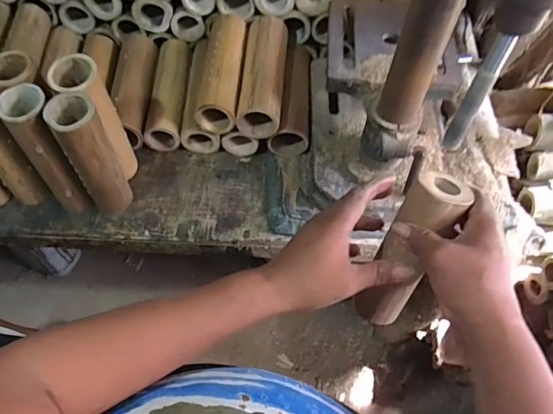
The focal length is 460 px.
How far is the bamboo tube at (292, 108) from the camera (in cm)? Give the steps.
Endpoints: (308, 49), (283, 157)
True size ≈ 16.3 cm
Size in the image = sqrt((308 - 283)^2 + (157 - 49)^2) = 111 px
Depth = focal length * true size / size in the image = 460 * 16.3 / 111 = 67.5 cm
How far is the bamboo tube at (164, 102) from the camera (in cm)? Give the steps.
Endpoints: (174, 39), (160, 151)
True size ≈ 17.1 cm
Size in the image = sqrt((174 - 160)^2 + (151 - 39)^2) = 113 px
Depth = focal length * true size / size in the image = 460 * 17.1 / 113 = 69.6 cm
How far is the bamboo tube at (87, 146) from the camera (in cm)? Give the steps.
Endpoints: (57, 94), (125, 210)
True size ≈ 16.7 cm
Size in the image = sqrt((125 - 57)^2 + (210 - 94)^2) = 134 px
Depth = focal length * true size / size in the image = 460 * 16.7 / 134 = 57.3 cm
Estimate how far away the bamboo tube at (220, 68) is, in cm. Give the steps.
Endpoints: (227, 16), (213, 135)
True size ≈ 16.9 cm
Size in the image = sqrt((227 - 213)^2 + (135 - 16)^2) = 120 px
Depth = focal length * true size / size in the image = 460 * 16.9 / 120 = 64.8 cm
